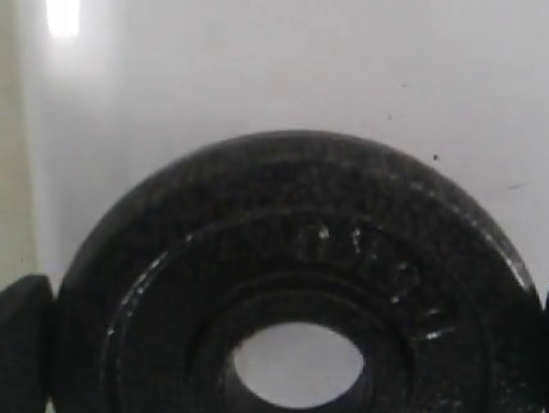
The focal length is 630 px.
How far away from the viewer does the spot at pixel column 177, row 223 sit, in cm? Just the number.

9.3

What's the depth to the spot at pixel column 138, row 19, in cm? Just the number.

13.6

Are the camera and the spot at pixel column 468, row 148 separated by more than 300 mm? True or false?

False

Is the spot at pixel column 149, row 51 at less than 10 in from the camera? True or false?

True

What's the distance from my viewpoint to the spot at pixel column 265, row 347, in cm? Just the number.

16.3

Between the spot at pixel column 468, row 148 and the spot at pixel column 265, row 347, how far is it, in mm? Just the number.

71

